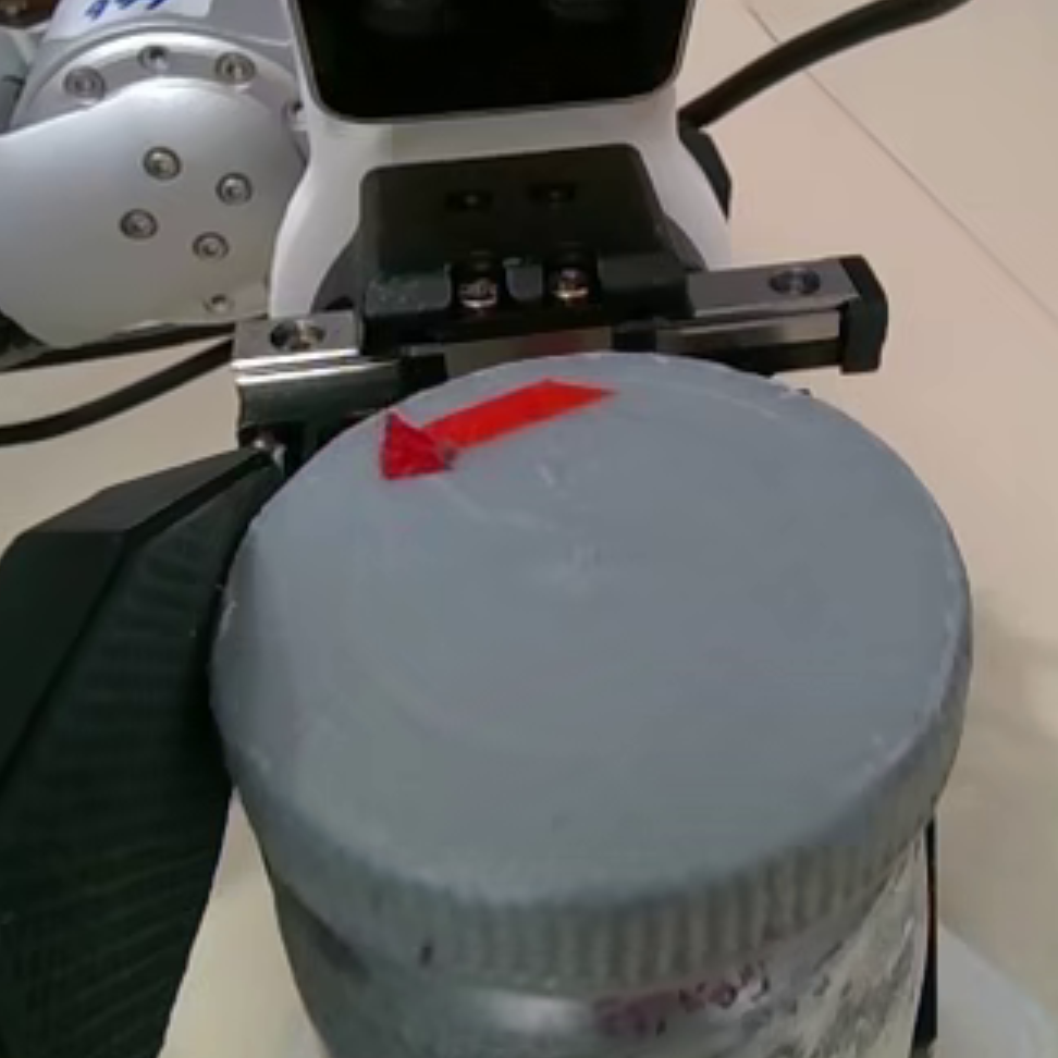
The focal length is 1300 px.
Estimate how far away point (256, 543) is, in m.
0.085
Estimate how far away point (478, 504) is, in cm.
8.6
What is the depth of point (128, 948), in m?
0.069
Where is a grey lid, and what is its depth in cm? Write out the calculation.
Location: (592, 703)
Endpoints: (213, 674), (964, 674)
Size in the image = 964 - 213 = 751 px
Actual size ≈ 4.5 cm
Depth = focal length × actual size / size in the image = 1300 × 4.5 / 751 = 7.8 cm
